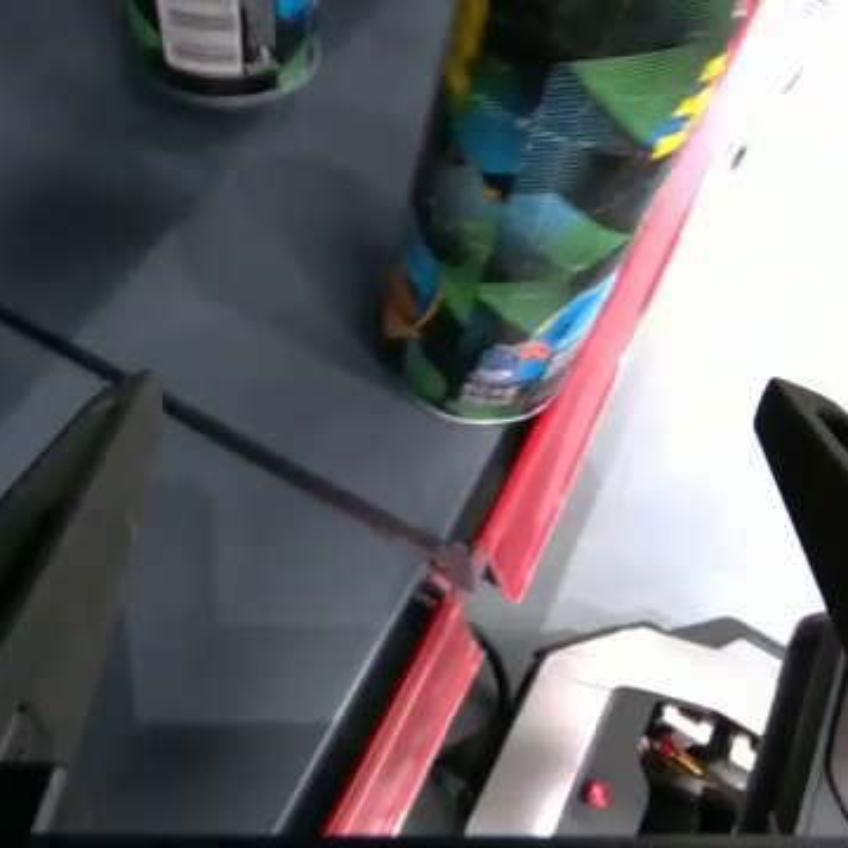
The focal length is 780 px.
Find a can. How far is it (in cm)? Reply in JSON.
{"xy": [578, 78], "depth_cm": 14.3}
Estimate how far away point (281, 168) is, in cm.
29.6
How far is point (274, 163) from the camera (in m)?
0.297
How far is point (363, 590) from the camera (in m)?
0.224
